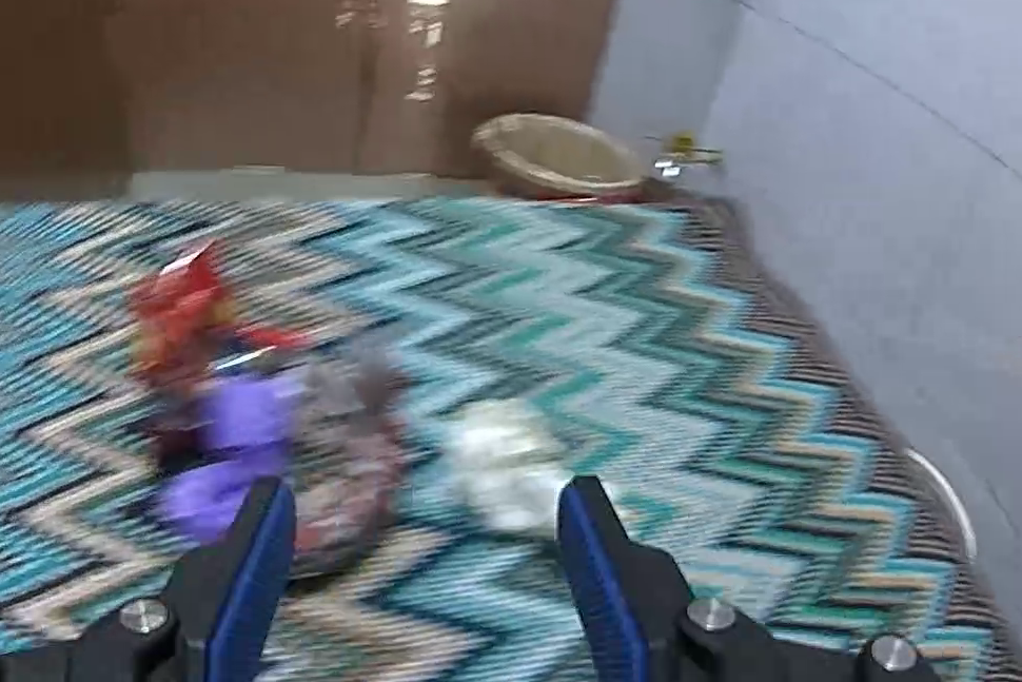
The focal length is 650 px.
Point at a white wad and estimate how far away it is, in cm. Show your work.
Position in the image: (506, 461)
Opposite edges: (465, 504), (555, 437)
Size in the image = √((555 - 465)² + (504 - 437)²) = 112 px
Physical size ≈ 4.2 cm
Distance = focal length × physical size / size in the image = 650 × 4.2 / 112 = 24.4 cm
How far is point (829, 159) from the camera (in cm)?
80.0
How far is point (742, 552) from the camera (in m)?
0.249
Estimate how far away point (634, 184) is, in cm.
98.6
